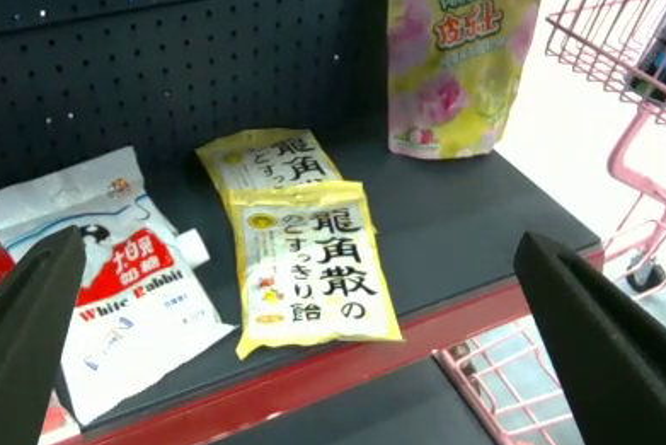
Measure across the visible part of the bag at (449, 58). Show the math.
Real size ≈ 14.6 cm
Endpoints: (389, 58), (523, 58)
Size in the image = 523 - 389 = 134 px
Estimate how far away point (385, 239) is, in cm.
53.7
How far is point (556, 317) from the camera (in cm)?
11.3
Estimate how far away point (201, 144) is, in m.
0.620
